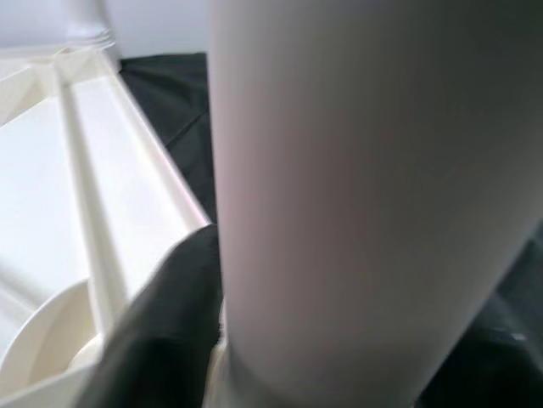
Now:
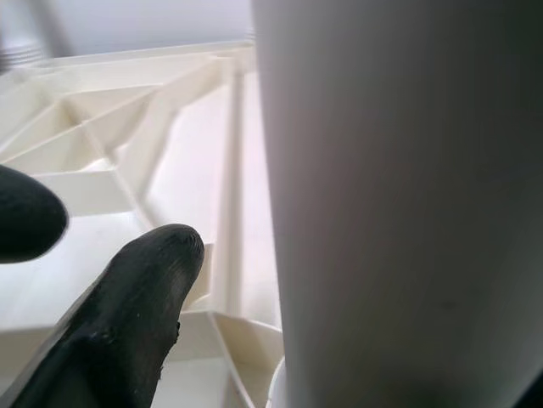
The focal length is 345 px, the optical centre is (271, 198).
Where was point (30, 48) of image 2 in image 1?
out of view
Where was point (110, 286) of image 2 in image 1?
on the gripper
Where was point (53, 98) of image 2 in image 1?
out of view
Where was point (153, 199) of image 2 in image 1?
out of view
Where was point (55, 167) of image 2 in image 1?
out of view
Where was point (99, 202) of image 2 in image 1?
out of view
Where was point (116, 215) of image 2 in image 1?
out of view
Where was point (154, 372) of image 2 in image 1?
on the gripper
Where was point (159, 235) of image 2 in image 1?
on the gripper
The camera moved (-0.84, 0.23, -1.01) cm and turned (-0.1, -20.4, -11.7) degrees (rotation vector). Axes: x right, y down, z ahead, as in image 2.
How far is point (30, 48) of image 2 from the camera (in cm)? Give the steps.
Match in image 1: out of view, so can't triangulate
Depth ≈ 44.9 cm
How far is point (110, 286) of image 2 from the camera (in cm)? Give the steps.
Match in image 1: it moves with the camera, so can't triangulate
Depth ≈ 6.8 cm
